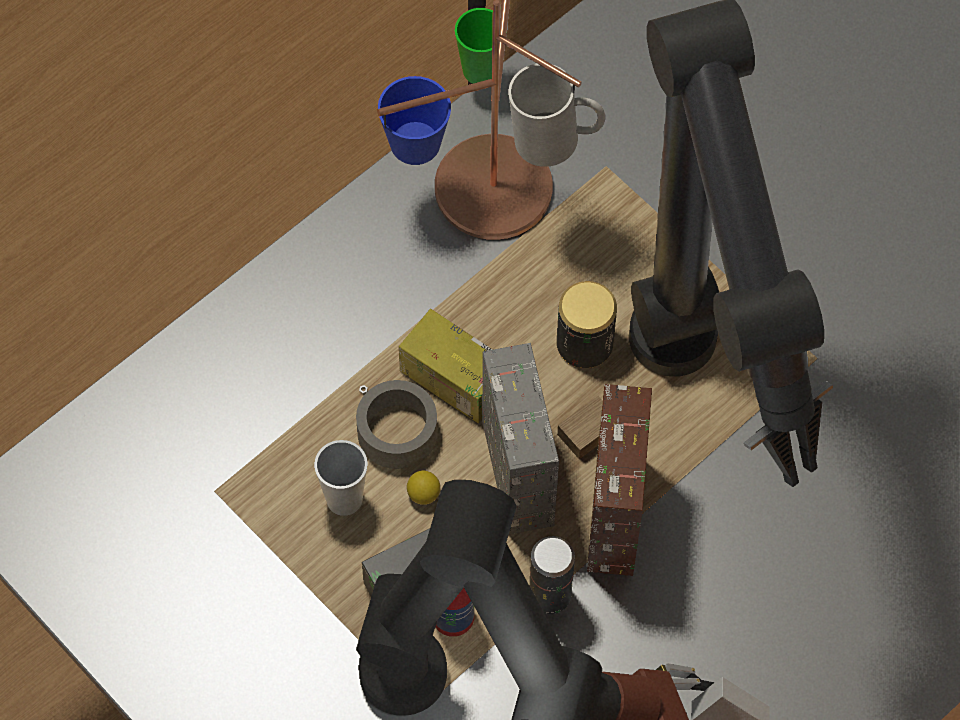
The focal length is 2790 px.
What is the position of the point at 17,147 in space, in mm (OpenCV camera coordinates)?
(-767, -352, 4628)

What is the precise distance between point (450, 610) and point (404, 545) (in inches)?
4.33

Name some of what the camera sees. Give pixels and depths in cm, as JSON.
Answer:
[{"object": "box", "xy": [445, 362], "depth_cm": 353.8}, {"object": "ball", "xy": [423, 487], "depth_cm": 349.8}]

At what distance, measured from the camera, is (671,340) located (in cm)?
353.5

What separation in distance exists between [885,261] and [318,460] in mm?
815

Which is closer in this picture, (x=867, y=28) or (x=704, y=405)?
(x=704, y=405)

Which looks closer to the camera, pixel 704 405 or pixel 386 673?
pixel 386 673

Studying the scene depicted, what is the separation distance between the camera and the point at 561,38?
151.14 inches

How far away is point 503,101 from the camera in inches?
149.39

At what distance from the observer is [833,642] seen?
3456 mm

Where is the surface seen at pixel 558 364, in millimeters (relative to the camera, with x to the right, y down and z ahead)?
(102, 6, 3619)

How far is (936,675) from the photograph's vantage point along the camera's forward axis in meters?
3.438

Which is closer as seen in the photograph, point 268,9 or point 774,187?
point 774,187

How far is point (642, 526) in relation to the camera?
3.523 m

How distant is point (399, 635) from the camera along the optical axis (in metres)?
3.214

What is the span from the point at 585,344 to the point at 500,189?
0.287 m

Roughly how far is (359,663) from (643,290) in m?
0.588

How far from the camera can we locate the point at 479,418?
3.572m
